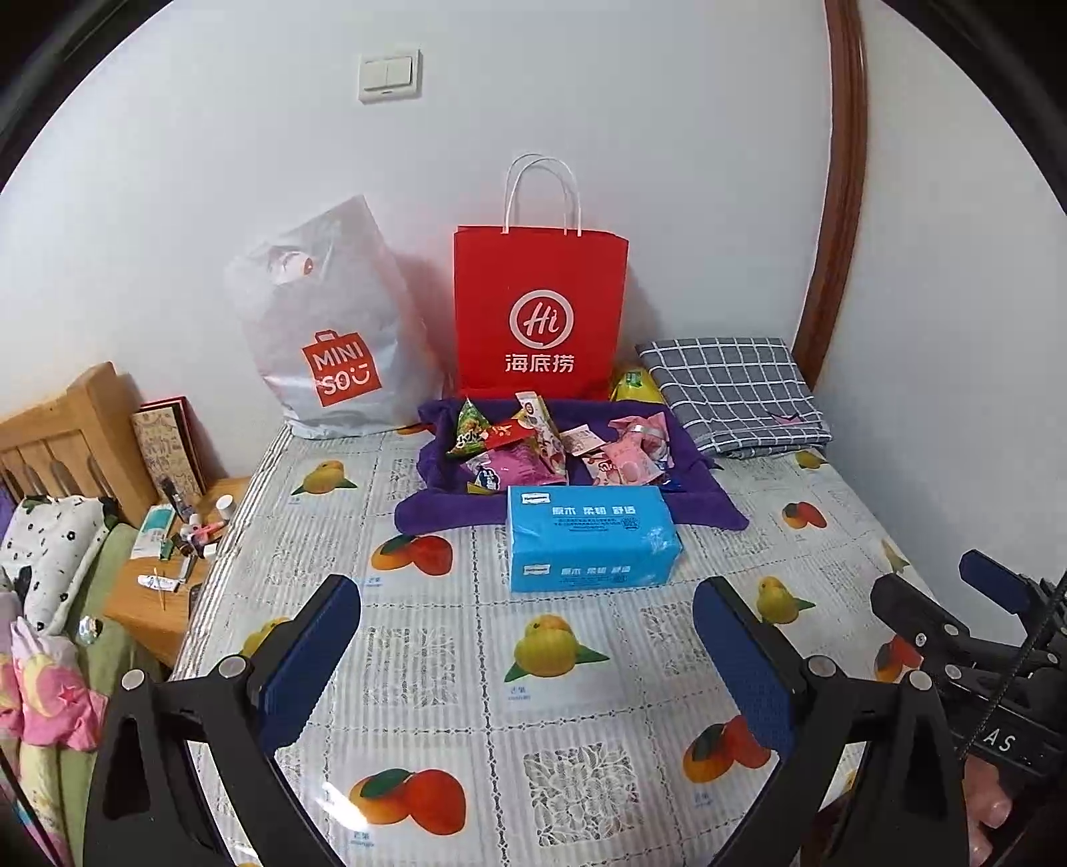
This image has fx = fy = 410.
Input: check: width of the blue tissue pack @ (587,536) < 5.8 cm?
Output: No
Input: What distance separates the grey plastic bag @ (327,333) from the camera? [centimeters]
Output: 44.8 cm
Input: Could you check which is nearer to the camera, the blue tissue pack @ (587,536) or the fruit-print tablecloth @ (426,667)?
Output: The fruit-print tablecloth
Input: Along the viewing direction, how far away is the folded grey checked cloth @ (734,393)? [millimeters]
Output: 622 mm
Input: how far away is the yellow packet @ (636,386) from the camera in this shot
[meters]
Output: 0.614 m
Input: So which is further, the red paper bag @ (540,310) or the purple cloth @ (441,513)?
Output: The red paper bag
